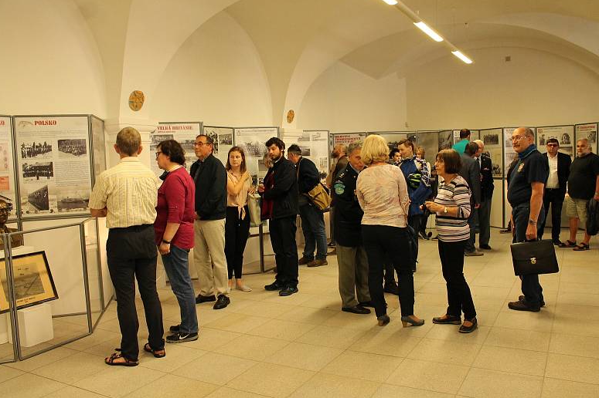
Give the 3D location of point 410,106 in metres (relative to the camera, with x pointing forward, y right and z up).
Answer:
(12.18, 2.62, 2.19)

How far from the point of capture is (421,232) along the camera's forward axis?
353 inches

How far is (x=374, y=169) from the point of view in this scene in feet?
13.5

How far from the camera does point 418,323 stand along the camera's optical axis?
4.31m

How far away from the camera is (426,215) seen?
8.84 m

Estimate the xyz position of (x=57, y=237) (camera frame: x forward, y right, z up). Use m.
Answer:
(4.52, -2.10, -0.34)

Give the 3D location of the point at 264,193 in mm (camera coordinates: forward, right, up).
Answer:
(5510, -369, 54)

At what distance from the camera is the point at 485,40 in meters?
10.9

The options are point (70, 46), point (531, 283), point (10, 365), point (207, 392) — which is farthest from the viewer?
point (70, 46)

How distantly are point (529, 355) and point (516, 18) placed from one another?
7453mm

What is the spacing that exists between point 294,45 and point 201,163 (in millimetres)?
3574

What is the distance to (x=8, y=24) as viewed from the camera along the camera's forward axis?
5015 millimetres

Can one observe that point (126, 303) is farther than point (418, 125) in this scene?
No

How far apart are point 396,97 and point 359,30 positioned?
3650mm

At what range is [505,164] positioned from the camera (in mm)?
9736

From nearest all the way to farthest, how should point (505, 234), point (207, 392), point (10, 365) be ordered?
point (207, 392) → point (10, 365) → point (505, 234)

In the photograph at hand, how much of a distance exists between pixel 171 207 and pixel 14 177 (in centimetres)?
191

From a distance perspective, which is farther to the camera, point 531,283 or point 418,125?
point 418,125

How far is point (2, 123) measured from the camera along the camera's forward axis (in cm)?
466

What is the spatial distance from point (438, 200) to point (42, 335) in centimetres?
341

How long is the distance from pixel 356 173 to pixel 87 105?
3124 mm

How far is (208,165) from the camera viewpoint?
4895mm

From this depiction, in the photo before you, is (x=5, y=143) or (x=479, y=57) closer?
(x=5, y=143)
